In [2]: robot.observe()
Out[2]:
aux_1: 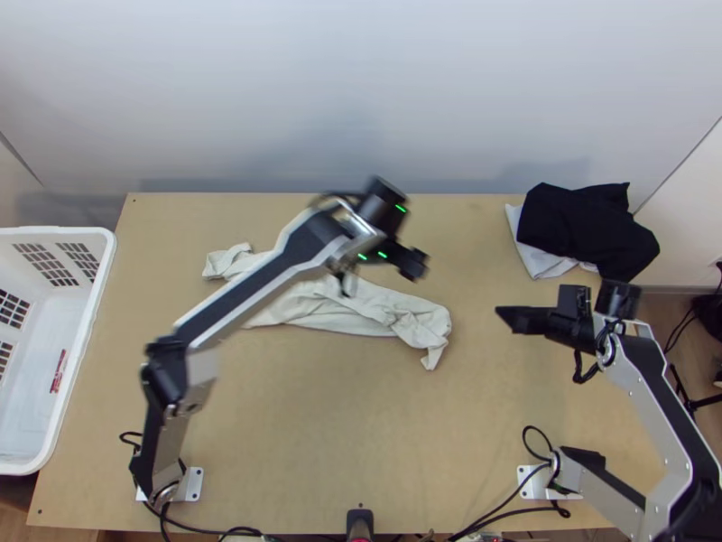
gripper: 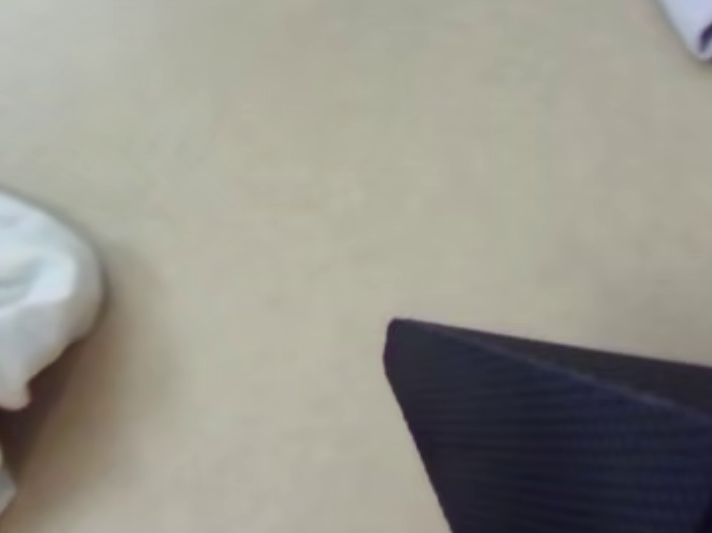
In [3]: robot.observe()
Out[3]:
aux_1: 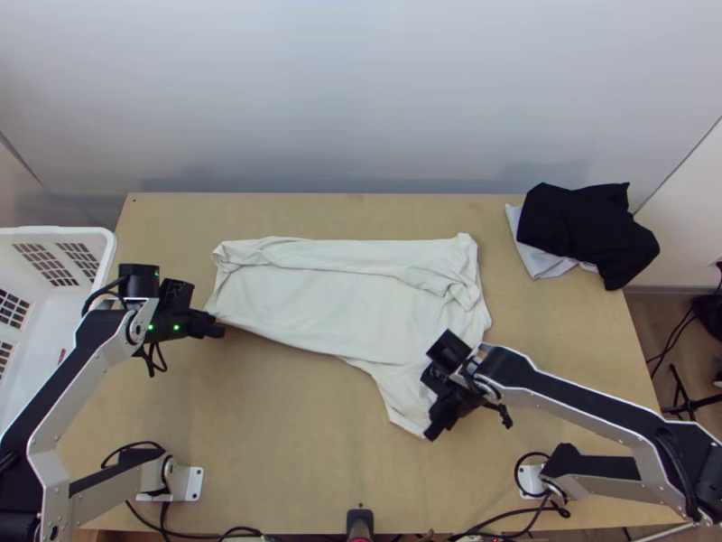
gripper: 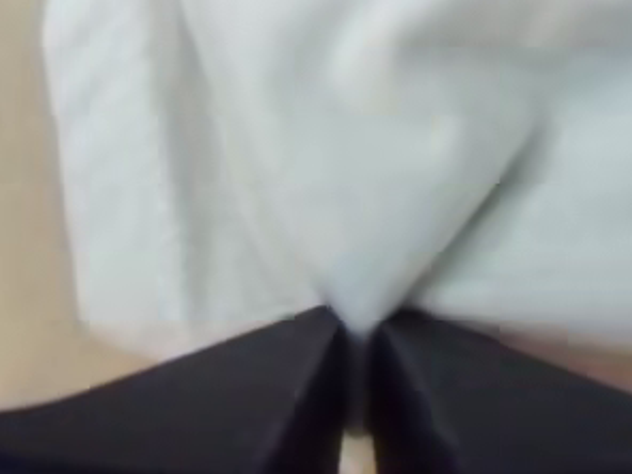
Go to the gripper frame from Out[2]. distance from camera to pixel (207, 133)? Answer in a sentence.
The camera sees pixel (207, 133) at a depth of 26.5 cm.
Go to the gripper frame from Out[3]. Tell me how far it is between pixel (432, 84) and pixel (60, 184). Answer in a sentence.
Going straight from pixel (432, 84) to pixel (60, 184) covers 8.3 cm.
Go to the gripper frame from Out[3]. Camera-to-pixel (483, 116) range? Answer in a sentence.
The distance between the lens and pixel (483, 116) is 10.0 cm.
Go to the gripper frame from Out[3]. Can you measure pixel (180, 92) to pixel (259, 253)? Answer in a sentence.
Pixel (259, 253) lies at a distance from pixel (180, 92) of about 3.0 cm.
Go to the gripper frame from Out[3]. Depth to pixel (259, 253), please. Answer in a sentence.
In camera coordinates, pixel (259, 253) has a depth of 11.5 cm.
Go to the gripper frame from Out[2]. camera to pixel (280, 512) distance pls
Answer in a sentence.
In camera coordinates, pixel (280, 512) has a depth of 20.1 cm.
